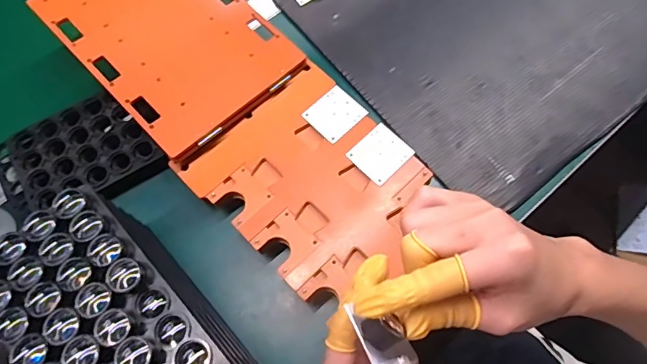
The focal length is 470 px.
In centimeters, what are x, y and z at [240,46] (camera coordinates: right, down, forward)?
(-7.9, -13.2, 45.9)

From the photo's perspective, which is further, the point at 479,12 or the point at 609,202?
the point at 609,202

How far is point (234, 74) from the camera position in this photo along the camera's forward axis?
17.70 inches

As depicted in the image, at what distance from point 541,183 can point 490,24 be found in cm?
19.2

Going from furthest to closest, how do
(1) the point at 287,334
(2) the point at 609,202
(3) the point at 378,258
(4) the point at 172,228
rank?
1. (2) the point at 609,202
2. (4) the point at 172,228
3. (1) the point at 287,334
4. (3) the point at 378,258

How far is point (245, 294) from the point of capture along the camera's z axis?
426 mm

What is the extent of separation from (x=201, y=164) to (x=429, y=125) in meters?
0.226

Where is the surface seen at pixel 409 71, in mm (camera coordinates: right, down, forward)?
(92, -117, 490)

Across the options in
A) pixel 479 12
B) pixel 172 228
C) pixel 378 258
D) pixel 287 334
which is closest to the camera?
pixel 378 258

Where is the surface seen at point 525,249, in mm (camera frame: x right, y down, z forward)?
(107, 35, 240)

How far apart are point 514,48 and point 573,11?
0.303ft

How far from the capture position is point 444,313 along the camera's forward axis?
0.255 meters

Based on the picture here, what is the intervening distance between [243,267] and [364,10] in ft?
1.013

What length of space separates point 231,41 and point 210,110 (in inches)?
3.02

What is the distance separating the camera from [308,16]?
52.6 centimetres

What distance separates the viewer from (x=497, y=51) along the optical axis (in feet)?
1.615

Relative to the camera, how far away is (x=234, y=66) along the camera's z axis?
0.452 m

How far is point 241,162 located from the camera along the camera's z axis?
43.6 centimetres

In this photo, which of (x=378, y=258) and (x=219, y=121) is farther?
(x=219, y=121)

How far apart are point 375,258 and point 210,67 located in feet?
0.885

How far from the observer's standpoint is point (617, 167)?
3.330ft

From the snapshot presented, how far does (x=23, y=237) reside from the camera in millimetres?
336

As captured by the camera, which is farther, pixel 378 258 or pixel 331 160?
pixel 331 160
